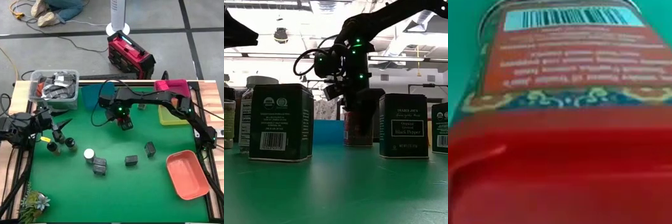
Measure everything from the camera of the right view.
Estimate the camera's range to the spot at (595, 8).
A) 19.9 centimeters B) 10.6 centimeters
B)
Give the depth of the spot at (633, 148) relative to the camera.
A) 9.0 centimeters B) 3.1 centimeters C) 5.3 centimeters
C)
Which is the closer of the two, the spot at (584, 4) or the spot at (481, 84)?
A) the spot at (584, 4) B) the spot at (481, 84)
B)
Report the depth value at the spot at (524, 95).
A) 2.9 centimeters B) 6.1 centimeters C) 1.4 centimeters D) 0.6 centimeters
B)
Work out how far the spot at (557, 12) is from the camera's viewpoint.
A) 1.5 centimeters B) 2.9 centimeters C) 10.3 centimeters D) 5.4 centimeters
C)
